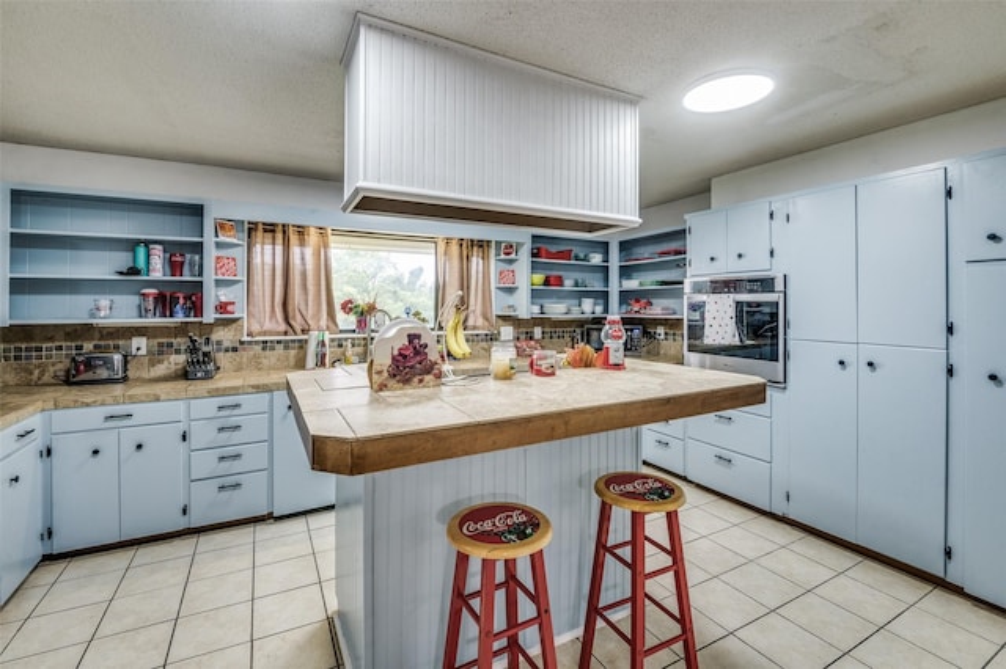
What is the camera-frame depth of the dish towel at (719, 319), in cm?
346.1
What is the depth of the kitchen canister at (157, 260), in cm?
314.5
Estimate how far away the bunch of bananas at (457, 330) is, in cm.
209.8
